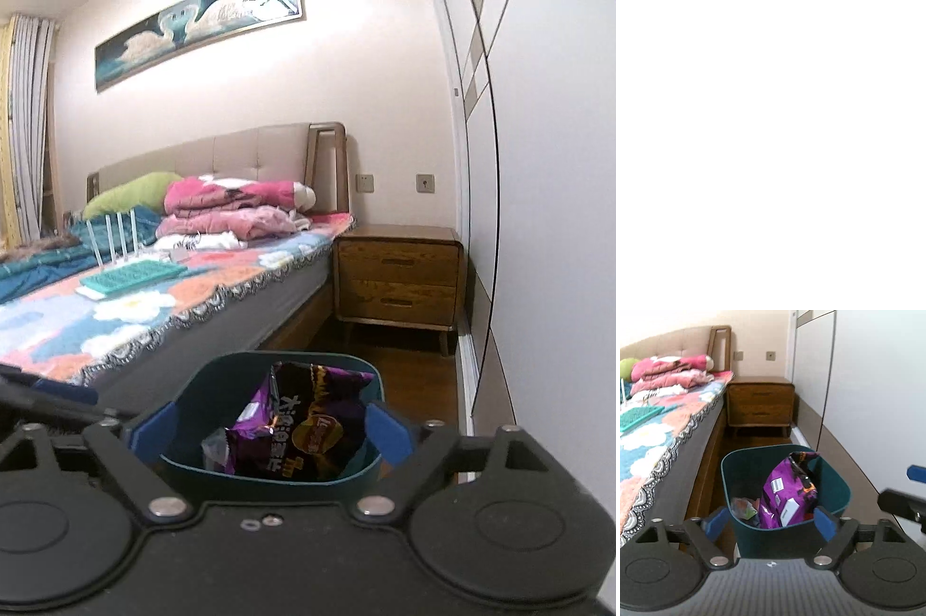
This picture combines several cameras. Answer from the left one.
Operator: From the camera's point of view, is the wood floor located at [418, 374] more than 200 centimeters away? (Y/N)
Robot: N
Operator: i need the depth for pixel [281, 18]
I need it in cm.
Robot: about 132 centimeters
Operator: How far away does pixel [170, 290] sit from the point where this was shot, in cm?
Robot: about 65 centimeters
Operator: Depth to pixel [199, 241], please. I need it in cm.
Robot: about 105 centimeters
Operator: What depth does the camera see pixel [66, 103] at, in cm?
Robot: about 182 centimeters
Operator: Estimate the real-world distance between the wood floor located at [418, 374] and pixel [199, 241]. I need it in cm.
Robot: about 86 centimeters
